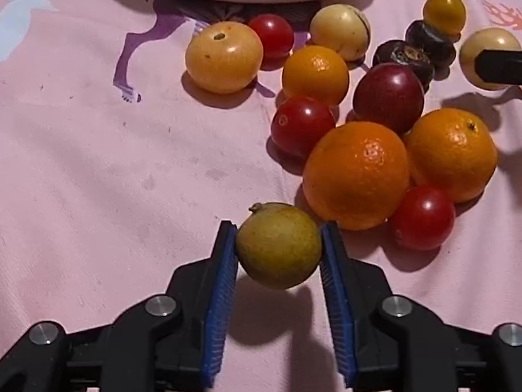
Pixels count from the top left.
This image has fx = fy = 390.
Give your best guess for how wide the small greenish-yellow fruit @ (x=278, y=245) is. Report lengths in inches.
1.0 in

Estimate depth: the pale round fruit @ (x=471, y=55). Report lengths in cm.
20.1 cm

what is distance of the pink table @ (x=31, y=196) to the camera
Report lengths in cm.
14.3 cm

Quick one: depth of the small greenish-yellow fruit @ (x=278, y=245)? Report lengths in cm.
10.5 cm

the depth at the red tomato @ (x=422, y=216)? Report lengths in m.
0.145 m

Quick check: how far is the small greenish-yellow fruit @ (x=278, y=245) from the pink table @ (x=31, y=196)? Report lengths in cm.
11.3 cm

